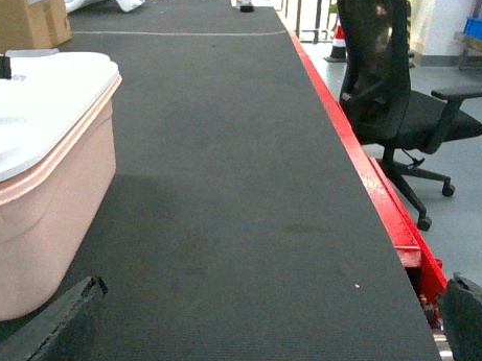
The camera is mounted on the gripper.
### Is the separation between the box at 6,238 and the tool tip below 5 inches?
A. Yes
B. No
B

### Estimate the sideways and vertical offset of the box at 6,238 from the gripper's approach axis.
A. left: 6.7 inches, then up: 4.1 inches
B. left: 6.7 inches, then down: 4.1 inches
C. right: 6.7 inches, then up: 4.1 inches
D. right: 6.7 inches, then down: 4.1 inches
B

